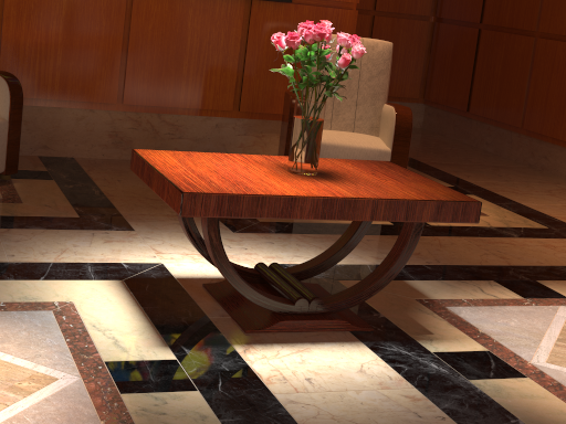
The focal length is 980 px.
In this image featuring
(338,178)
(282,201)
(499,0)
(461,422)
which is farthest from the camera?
(499,0)

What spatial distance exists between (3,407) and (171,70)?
381cm

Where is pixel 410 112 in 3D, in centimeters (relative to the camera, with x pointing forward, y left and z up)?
(585, -76, 60)

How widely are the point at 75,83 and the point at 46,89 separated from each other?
0.60 feet

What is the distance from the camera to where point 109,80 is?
242 inches

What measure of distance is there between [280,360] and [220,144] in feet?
11.1

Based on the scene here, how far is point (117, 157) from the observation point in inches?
249

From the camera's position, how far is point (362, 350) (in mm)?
3554

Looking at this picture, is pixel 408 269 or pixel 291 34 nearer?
pixel 291 34

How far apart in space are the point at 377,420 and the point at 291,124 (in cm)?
298

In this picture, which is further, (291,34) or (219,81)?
(219,81)

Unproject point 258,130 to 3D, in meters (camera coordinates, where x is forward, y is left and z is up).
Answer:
(6.65, 0.17, 0.55)

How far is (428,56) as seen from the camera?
9.48 meters

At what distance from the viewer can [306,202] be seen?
134 inches

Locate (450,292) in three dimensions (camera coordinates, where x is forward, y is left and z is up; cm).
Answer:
(439, -73, -35)

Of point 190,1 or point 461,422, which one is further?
point 190,1

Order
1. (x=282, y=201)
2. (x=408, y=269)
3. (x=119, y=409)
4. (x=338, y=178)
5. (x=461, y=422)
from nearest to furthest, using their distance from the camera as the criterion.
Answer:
(x=119, y=409)
(x=461, y=422)
(x=282, y=201)
(x=338, y=178)
(x=408, y=269)

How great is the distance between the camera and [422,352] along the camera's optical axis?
3.61 meters

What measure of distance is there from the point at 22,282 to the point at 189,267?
2.49 ft

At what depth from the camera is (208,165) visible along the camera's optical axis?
12.3ft

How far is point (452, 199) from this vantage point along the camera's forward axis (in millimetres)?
3672

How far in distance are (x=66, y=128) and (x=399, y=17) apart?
419 cm

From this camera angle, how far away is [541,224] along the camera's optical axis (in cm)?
598
